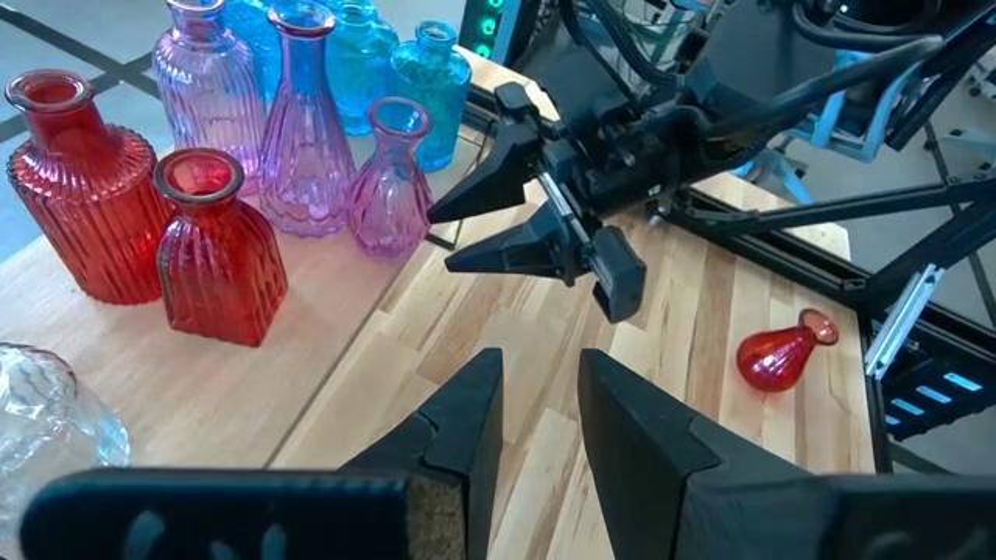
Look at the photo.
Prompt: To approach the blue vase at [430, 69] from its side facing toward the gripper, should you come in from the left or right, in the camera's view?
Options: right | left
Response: right

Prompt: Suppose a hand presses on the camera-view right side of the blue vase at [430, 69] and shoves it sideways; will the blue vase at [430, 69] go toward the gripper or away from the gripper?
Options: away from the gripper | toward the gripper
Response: away from the gripper

